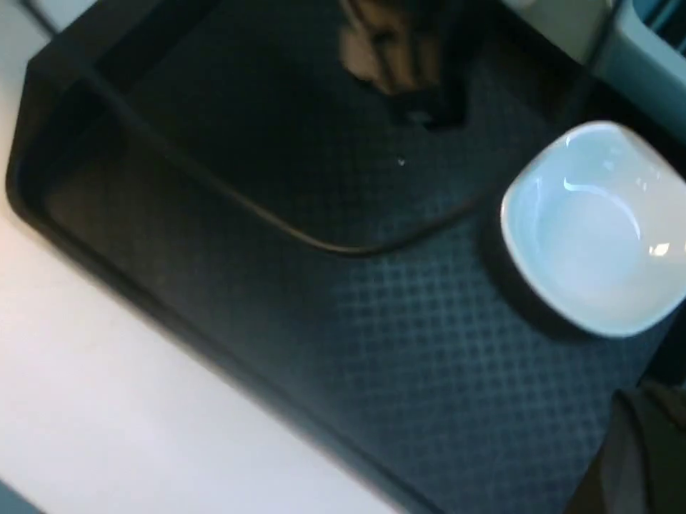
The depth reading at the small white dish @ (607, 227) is 434 millimetres.
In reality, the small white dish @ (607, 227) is 129 millimetres wide.
